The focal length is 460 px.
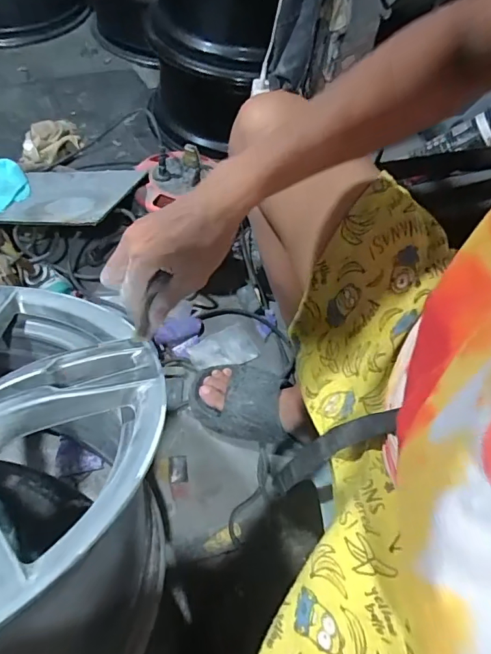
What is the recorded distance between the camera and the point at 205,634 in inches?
27.73

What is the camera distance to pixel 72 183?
87.2 centimetres

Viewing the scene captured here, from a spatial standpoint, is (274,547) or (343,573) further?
(274,547)

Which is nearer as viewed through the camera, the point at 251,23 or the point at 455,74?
the point at 455,74

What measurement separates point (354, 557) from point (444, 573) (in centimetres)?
14.1

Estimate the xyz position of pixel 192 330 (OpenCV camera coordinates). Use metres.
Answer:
(-0.098, 0.005, 0.807)

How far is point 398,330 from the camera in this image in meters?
0.464

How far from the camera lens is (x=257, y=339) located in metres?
0.837

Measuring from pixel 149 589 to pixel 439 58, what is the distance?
544 millimetres

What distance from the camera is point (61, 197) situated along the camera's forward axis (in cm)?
78.2

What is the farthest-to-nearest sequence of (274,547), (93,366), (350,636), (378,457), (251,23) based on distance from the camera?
(251,23), (274,547), (93,366), (378,457), (350,636)

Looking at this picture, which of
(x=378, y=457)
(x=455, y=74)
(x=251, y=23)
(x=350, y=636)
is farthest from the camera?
(x=251, y=23)

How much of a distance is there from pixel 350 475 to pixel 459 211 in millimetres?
653

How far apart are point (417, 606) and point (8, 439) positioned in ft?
1.108

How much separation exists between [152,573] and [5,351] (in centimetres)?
33.7

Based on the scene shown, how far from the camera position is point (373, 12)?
1.732 ft

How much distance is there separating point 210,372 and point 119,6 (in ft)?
3.907

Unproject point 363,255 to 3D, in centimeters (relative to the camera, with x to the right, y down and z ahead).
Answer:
(11.8, -7.4, 47.6)

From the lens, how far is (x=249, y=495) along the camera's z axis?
2.236 feet

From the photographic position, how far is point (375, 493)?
0.395 meters

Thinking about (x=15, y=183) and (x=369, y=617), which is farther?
(x=15, y=183)

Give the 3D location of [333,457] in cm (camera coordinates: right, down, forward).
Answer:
(8.3, 12.7, 46.2)

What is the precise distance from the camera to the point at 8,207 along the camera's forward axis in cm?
73.2
